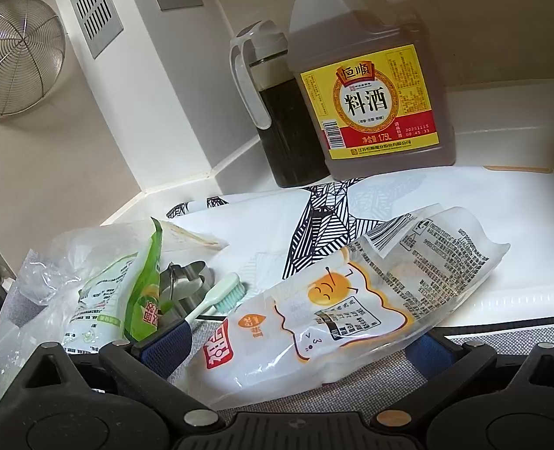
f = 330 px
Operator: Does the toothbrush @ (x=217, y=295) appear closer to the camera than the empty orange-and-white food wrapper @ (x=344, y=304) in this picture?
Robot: No.
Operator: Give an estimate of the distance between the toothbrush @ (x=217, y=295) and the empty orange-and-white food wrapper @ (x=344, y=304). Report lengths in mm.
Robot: 112 mm
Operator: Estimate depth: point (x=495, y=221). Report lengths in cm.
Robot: Looks like 16.4 cm.
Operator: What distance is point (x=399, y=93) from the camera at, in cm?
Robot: Roughly 25.8 cm from the viewpoint.
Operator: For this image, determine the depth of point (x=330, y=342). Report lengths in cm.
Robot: I'd estimate 11.9 cm.
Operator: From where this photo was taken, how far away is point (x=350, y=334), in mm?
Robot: Close to 122 mm.
